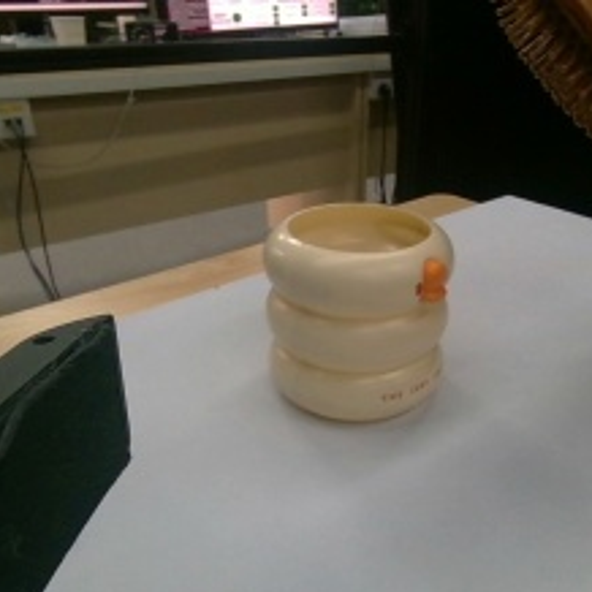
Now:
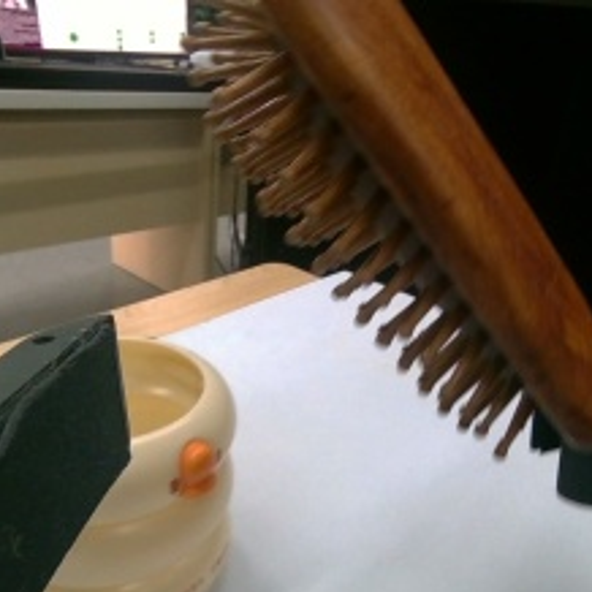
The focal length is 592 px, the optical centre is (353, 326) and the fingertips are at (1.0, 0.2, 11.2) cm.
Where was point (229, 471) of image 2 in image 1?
[446, 306]
